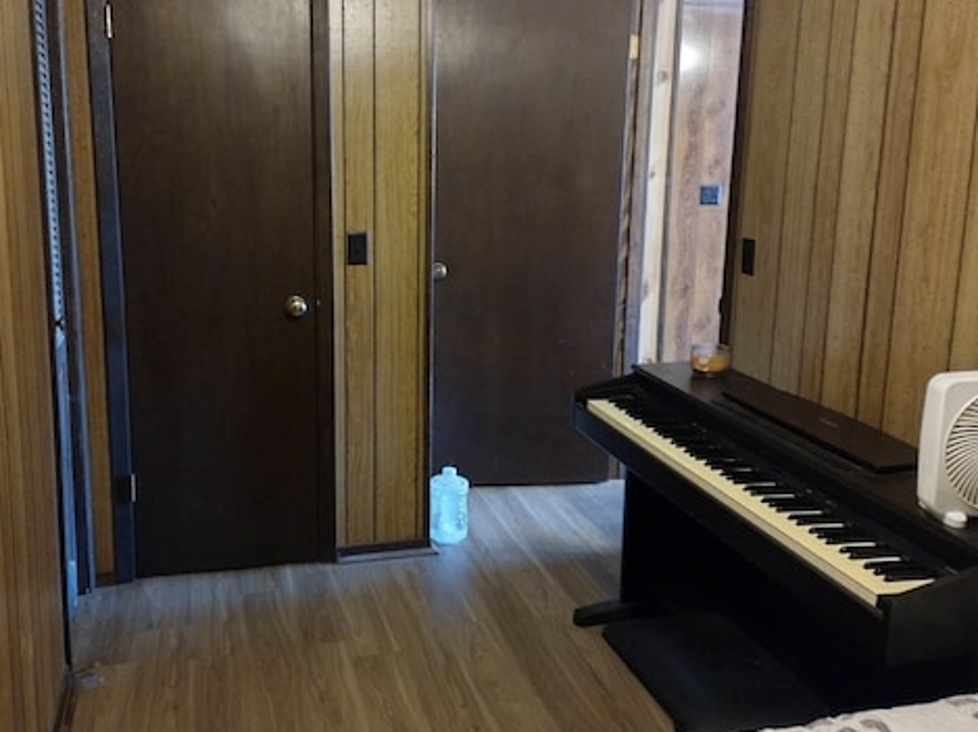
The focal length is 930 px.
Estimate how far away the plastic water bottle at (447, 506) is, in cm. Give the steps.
Edge pixels: (449, 465), (449, 546)
Physical size ≈ 29.1 cm
Size in pixels = 546 − 465 = 81 px
Distance from the camera = focal length × physical size / size in pixels = 930 × 29.1 / 81 = 334.1 cm
